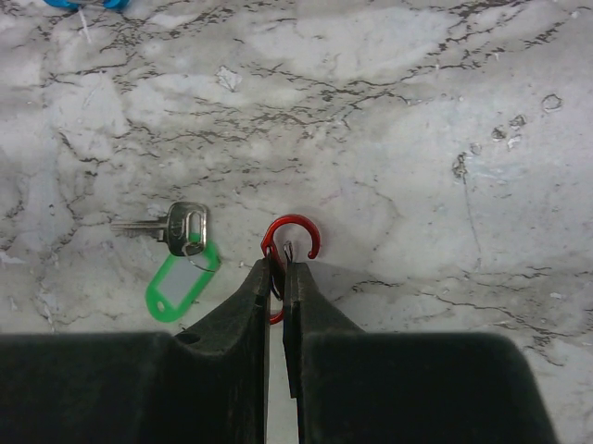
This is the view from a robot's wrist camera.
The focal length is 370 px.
Between the surface at (x=47, y=104) and the surface at (x=312, y=38), the one closer to the camera is the surface at (x=312, y=38).
Between the surface at (x=574, y=145) and the surface at (x=174, y=318), the one closer to the camera is the surface at (x=574, y=145).
Between the surface at (x=3, y=208) and the surface at (x=267, y=108), the one closer to the camera is the surface at (x=267, y=108).
